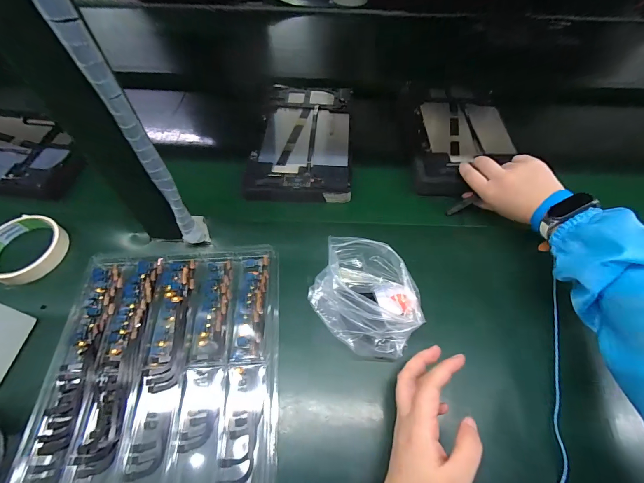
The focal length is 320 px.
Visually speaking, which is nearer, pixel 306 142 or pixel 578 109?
pixel 306 142

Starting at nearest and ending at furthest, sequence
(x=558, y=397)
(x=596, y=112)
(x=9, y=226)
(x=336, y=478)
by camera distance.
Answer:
(x=336, y=478), (x=558, y=397), (x=9, y=226), (x=596, y=112)

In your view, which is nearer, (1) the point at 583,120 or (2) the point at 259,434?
(2) the point at 259,434

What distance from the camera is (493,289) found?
38.6cm

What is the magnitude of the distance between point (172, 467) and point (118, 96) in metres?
0.317

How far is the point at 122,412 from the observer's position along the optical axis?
0.296 m

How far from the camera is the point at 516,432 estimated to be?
1.020 ft

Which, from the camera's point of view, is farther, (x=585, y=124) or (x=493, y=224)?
(x=585, y=124)

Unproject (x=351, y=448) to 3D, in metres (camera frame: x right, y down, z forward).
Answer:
(0.027, 0.191, 0.291)

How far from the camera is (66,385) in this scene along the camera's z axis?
0.311 meters

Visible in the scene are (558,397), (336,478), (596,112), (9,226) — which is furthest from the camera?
(596,112)

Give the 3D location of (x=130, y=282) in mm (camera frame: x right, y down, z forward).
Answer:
(-223, 48, 367)

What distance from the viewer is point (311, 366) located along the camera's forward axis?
33.6cm

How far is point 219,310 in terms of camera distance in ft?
1.176

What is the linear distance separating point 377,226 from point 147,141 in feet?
0.976

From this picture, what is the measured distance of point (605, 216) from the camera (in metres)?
0.314

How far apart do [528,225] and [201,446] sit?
43.2 centimetres

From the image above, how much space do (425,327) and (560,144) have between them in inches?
51.92

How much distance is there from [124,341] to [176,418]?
3.95 inches

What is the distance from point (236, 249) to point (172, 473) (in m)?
0.232

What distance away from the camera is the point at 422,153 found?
18.57 inches

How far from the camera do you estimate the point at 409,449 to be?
24.1 centimetres

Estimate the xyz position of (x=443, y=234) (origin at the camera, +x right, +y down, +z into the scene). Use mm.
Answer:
(166, -10, 432)
